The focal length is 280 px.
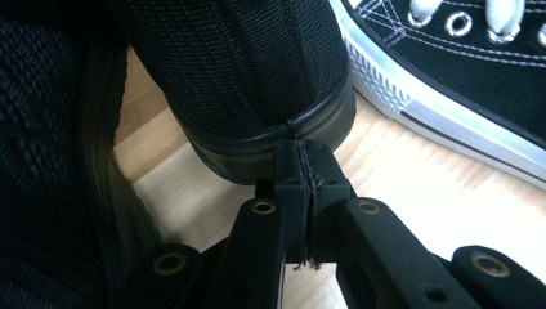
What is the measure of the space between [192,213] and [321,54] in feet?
0.34

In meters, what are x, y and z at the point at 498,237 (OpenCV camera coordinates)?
(0.108, 0.040, 0.131)

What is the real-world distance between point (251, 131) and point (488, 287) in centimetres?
7.6

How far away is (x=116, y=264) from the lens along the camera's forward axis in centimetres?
10.6

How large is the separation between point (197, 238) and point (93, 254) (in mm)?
54

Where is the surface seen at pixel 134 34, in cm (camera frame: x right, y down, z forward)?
(-4.7, -4.2, 9.6)

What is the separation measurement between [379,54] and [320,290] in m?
0.12

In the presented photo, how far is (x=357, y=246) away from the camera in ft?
0.21

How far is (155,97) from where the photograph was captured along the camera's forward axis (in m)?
0.17

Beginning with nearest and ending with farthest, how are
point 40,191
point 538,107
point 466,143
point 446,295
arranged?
1. point 446,295
2. point 40,191
3. point 538,107
4. point 466,143

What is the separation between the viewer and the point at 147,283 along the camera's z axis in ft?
0.17

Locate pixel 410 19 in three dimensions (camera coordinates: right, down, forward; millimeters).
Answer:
(63, -61, 126)

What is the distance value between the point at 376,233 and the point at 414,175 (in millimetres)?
96

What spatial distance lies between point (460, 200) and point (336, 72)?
9.5cm

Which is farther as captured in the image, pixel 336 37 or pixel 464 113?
pixel 464 113

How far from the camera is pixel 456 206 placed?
13.7 cm

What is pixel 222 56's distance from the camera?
0.10m

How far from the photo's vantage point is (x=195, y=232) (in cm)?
14.7

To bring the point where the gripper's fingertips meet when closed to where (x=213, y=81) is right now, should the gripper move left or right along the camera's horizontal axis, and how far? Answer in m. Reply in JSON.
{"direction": "left", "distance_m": 0.032}

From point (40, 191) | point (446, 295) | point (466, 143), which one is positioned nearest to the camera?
point (446, 295)

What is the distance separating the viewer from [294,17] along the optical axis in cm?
9.9

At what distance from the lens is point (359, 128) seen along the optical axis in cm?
15.5

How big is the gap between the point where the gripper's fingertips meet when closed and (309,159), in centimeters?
2.1

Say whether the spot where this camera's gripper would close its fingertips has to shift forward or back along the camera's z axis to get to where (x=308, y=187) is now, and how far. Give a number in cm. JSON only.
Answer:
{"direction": "back", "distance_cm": 3.3}

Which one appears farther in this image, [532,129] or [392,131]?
[392,131]

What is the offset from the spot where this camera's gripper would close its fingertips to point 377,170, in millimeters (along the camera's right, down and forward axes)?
(46, 2, 35)

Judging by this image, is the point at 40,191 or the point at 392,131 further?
the point at 392,131
